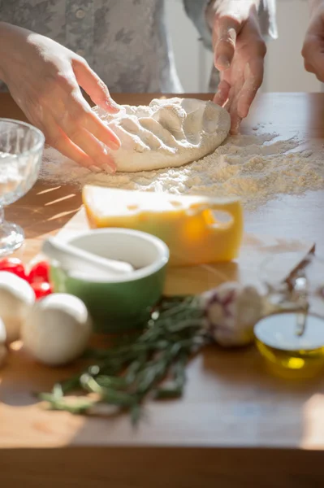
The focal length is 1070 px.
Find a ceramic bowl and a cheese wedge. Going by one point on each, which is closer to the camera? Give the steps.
Ceramic bowl: at (123, 289), depth ≈ 85.2 cm
Cheese wedge: at (171, 221), depth ≈ 98.0 cm
Compare the depths: 85.2 < 98.0
Closer: ceramic bowl
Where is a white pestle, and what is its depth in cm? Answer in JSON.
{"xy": [84, 259], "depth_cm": 86.8}
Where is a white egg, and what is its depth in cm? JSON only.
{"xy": [57, 329], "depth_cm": 82.0}
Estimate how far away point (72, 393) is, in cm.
81.0
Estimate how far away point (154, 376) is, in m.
0.812
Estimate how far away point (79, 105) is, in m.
1.193
